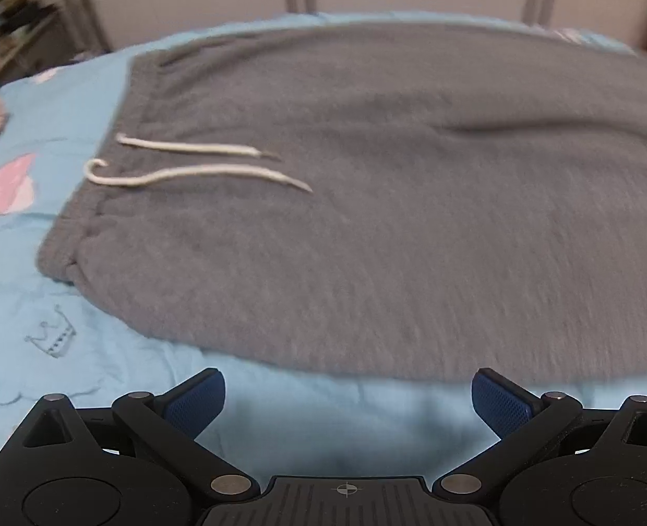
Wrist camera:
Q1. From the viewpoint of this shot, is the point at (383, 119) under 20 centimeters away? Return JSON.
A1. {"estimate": false}

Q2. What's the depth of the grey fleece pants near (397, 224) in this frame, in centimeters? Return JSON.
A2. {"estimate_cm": 27.9}

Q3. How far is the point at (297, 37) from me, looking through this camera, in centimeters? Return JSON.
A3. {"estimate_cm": 41.6}

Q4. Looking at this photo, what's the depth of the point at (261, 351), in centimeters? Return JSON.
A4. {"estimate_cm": 24.2}

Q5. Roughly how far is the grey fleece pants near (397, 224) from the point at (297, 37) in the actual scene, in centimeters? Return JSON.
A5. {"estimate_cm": 29.4}

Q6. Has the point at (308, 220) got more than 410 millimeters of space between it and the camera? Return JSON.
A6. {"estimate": false}

